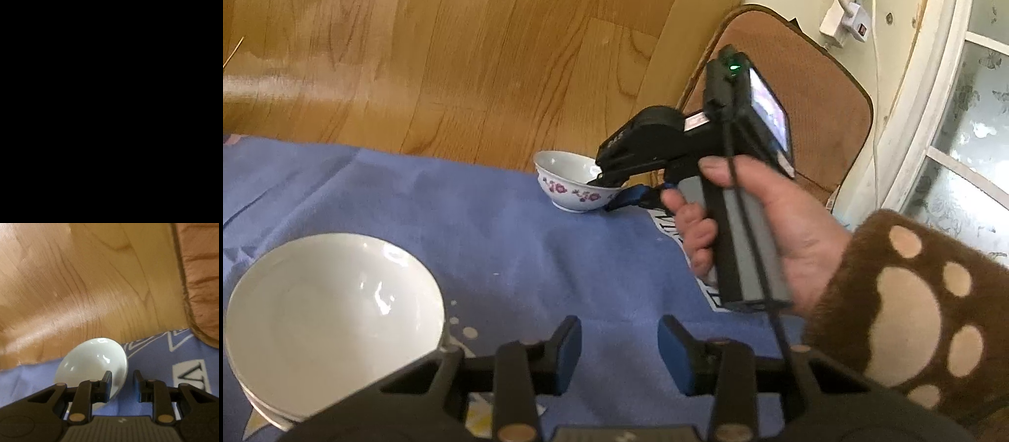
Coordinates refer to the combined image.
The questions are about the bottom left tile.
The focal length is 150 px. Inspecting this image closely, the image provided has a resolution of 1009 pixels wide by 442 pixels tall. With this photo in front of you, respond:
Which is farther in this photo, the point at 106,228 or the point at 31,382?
the point at 31,382

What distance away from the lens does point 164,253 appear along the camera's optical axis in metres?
0.167

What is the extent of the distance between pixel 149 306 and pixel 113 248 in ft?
0.322

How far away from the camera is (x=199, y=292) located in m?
0.169

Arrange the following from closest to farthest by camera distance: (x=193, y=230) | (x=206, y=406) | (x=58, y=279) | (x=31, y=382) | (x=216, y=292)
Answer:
(x=206, y=406), (x=193, y=230), (x=216, y=292), (x=58, y=279), (x=31, y=382)

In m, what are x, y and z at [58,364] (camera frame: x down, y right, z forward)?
(0.055, -0.091, 0.248)

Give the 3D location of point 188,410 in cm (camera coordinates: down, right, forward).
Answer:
(3.7, 3.7, 5.7)

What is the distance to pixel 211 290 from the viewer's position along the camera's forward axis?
0.160 m

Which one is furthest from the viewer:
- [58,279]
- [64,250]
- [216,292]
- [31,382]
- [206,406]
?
[31,382]

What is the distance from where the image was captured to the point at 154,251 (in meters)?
0.169

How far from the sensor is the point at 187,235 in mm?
132

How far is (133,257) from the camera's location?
0.593 feet

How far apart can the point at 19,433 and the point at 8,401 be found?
0.300m

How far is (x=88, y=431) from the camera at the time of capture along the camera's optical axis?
0.048 metres

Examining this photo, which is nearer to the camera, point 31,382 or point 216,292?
point 216,292

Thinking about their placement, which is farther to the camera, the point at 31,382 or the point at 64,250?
the point at 31,382

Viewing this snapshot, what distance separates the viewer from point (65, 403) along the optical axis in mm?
77

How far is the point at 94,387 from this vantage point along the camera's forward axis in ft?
0.299

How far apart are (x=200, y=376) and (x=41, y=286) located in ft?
0.867

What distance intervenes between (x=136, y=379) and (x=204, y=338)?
4.11 inches

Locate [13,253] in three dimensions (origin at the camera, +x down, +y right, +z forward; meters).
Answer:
(-0.133, -0.164, 0.188)

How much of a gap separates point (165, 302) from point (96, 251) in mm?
122
